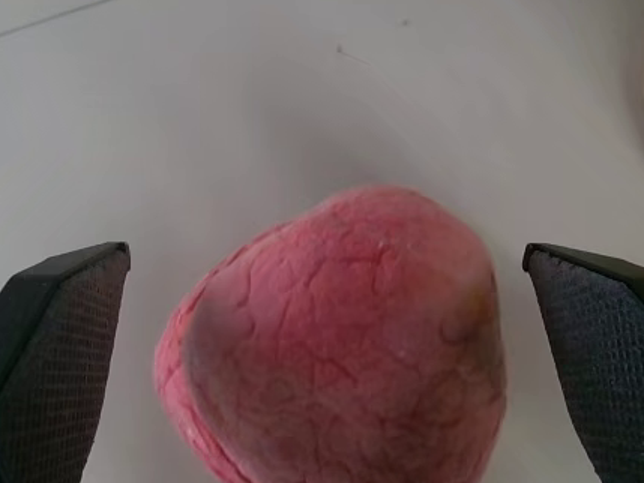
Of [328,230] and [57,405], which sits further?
[328,230]

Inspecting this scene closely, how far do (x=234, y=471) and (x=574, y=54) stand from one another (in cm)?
16.6

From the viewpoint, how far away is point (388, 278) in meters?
0.097

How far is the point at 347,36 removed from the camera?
0.654ft

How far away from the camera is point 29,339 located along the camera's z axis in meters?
0.064

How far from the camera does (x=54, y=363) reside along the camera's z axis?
0.227 ft

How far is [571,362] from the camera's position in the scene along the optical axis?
9.0 cm

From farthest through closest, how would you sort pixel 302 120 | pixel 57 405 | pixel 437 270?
pixel 302 120 > pixel 437 270 > pixel 57 405

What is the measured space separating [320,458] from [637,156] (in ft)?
0.454

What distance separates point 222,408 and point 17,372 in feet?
0.127

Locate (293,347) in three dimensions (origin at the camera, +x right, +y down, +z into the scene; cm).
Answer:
(-0.5, 1.6, 9.3)

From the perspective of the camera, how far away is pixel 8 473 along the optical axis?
59 millimetres

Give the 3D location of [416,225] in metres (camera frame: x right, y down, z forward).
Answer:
(0.016, -0.003, 0.105)

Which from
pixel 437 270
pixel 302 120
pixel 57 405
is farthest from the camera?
pixel 302 120

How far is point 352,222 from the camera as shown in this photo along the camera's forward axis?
0.104m

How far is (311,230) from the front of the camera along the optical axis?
10.4 centimetres

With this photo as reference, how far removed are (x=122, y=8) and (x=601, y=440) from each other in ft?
0.663

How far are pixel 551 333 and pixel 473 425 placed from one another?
0.019 meters

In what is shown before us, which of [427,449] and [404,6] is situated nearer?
[427,449]

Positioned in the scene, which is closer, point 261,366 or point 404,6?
point 261,366

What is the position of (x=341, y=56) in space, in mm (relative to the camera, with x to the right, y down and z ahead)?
(6, -61, 194)

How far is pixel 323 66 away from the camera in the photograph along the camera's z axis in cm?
19.2

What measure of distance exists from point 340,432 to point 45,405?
4.2 centimetres
